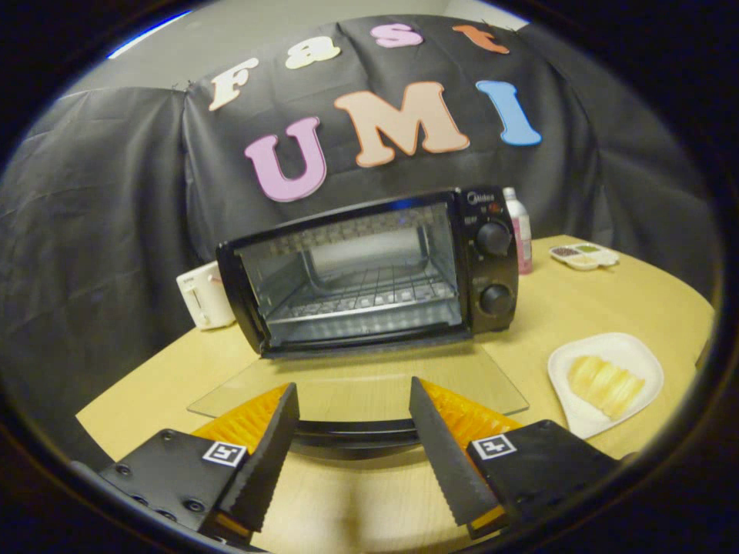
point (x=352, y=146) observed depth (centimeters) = 65.4
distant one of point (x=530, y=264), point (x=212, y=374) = point (x=530, y=264)
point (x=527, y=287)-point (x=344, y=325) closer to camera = point (x=344, y=325)
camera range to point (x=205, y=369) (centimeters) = 32.7
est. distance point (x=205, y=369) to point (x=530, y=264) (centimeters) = 65.1
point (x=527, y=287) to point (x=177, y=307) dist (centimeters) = 101.8
